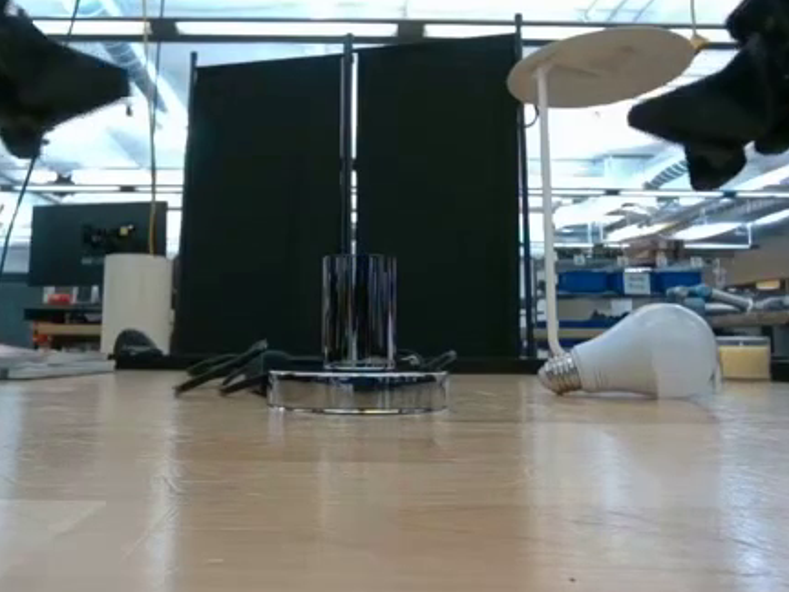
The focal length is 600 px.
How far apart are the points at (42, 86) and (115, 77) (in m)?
0.051
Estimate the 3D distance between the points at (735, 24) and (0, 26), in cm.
50.4
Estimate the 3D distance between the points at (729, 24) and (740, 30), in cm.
1.0
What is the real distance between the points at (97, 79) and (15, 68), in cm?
5.5
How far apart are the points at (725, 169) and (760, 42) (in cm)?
10.7
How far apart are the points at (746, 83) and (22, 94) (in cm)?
46.7
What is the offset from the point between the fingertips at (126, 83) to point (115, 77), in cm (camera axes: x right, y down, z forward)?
-0.1, 0.2, -1.9
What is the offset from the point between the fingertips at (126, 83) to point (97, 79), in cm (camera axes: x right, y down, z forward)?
-1.1, 0.6, -2.7
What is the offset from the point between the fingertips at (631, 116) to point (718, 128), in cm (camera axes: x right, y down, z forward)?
4.5, 1.5, -2.4
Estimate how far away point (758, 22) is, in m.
0.406
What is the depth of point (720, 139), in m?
0.406
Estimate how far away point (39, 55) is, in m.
0.409
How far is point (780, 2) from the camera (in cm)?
38.3
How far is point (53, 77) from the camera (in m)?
0.406
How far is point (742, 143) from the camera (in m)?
0.424
